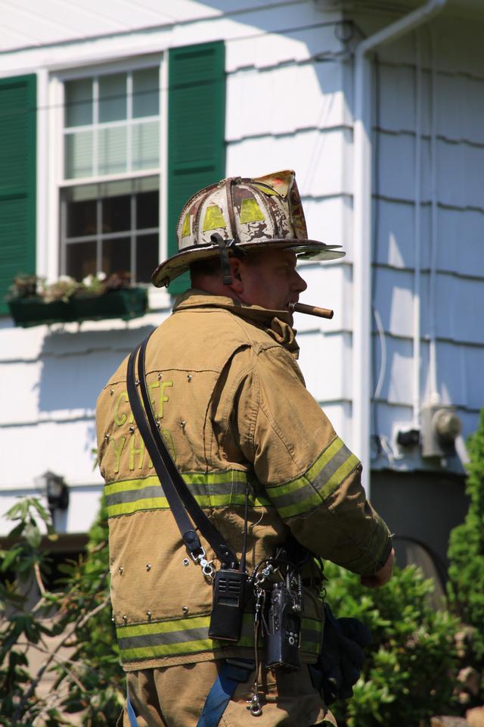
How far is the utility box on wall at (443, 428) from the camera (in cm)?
1522.7
